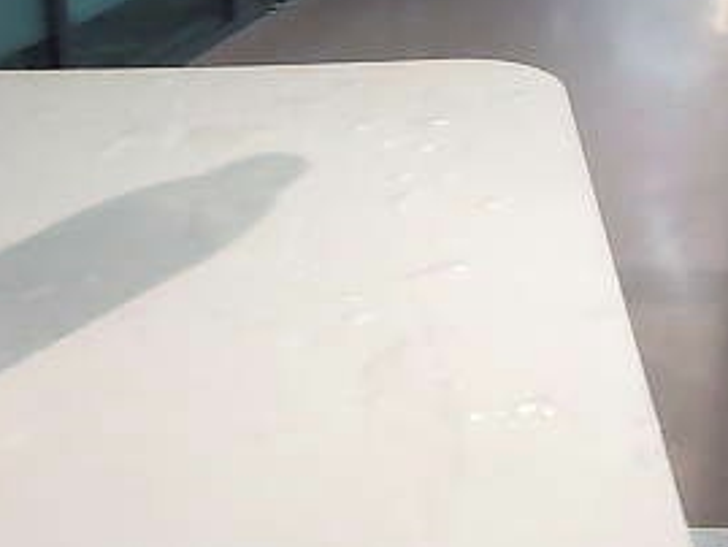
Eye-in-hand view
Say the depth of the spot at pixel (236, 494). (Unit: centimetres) around 32.4 cm
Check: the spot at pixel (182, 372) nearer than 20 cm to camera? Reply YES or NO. NO
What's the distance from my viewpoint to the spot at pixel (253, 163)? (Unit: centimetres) around 53.7 cm
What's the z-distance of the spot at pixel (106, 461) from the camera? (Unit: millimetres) around 340 mm
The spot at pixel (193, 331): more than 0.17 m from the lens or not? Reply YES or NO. YES
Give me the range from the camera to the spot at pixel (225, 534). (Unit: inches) around 12.2 in
